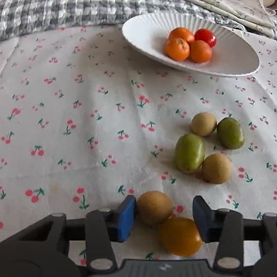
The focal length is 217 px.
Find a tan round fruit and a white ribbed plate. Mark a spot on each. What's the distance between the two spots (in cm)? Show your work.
Tan round fruit: at (154, 207), depth ≈ 15.0 cm
White ribbed plate: at (226, 65), depth ≈ 30.7 cm
Offset in the image plane ≈ 20.0 cm
Depth offset = 30.7 − 15.0 = 15.7 cm
Total distance = √(offset in the image plane² + depth offset²) = √(20.0² + 15.7²) = 25.4 cm
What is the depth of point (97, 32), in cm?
32.9
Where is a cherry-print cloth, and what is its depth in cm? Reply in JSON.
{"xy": [52, 117], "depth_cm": 20.9}
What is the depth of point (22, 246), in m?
0.060
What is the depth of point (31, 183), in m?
0.162
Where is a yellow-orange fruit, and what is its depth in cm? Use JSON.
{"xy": [180, 235], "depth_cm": 14.0}
